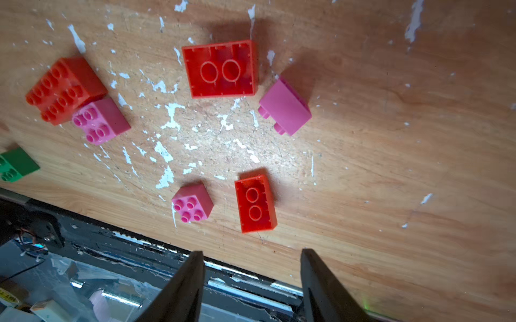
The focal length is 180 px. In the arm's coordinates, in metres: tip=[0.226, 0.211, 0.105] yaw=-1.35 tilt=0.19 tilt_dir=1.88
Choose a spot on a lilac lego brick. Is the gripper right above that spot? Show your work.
Lilac lego brick: pixel (101, 120)
Going straight down, the gripper lands at: (272, 165)
Gap right in the picture: about -0.157 m
Gap up in the picture: about 0.039 m
Picture right, in the arm's axes = (cos(yaw), sin(yaw)) = (cos(-1.35), sin(-1.35)) = (0.219, -0.976)
Picture up, in the arm's axes = (-sin(yaw), cos(yaw)) = (0.976, 0.219)
Move = gap right * picture right + gap up * picture up = -0.157 * (0.219, -0.976) + 0.039 * (0.976, 0.219) = (0.004, 0.162) m
Target = tip + move = (0.226, 0.211) + (0.004, 0.162) = (0.230, 0.373) m
Distance to move = sqrt(0.004^2 + 0.162^2) = 0.162 m
Lined up (within 0.02 m)? 0.162 >= 0.02, so no
